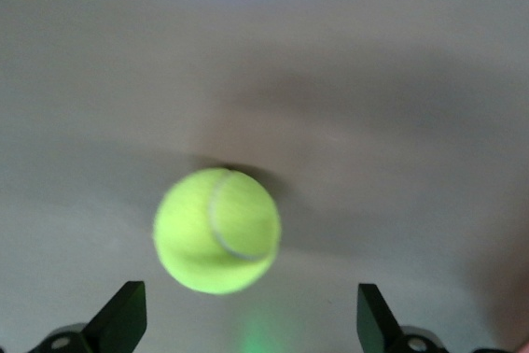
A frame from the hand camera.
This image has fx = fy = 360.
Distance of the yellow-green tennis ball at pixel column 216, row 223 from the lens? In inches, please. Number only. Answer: 7.1
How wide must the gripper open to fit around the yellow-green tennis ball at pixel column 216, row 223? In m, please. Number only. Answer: 0.068
